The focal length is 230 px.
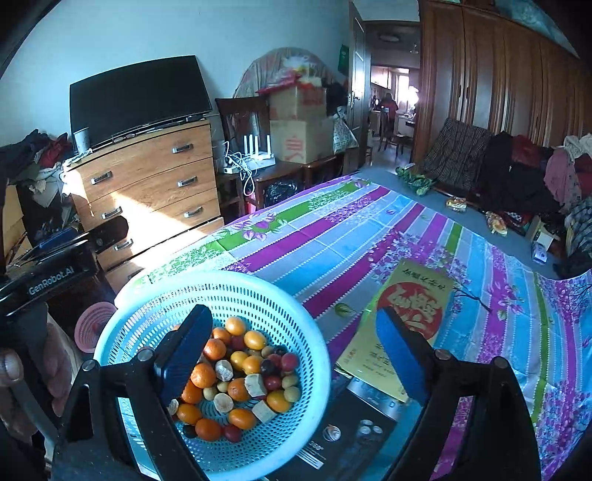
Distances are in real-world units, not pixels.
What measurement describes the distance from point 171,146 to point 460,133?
2.02 meters

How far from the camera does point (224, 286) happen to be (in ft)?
1.27

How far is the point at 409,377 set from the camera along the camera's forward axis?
0.249 ft

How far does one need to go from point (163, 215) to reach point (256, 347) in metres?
0.98

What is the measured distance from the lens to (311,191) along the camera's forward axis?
36.34 inches

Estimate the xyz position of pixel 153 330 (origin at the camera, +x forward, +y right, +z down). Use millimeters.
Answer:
(338, -259, 155)

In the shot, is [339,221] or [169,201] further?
[169,201]

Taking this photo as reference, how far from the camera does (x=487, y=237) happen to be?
2.387 ft

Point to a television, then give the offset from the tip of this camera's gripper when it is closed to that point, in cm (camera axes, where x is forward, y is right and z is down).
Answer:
(137, 96), offset (68.2, -86.8, -85.9)

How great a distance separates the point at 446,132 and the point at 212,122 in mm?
1812

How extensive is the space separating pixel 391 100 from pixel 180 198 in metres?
4.59

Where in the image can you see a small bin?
(92,325)

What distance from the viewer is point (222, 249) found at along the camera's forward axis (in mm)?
608

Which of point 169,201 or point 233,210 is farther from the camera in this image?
point 233,210

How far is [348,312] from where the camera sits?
463 mm

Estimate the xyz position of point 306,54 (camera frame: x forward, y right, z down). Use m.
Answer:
(1.564, 0.103, -1.794)

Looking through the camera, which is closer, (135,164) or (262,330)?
(262,330)

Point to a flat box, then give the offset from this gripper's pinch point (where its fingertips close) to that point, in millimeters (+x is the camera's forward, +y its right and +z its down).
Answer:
(410, 318), offset (185, 182, 77)

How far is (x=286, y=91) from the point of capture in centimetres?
135.6

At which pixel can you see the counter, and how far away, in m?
(370, 236), 0.689 m

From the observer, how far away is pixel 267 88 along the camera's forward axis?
4.430ft
